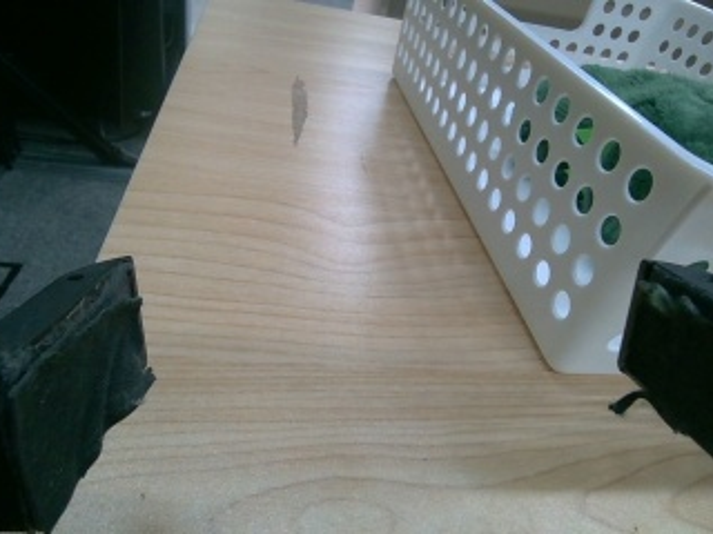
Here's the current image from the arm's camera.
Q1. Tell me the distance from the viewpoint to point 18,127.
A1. 1200 millimetres.

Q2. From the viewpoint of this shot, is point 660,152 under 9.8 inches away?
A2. Yes.

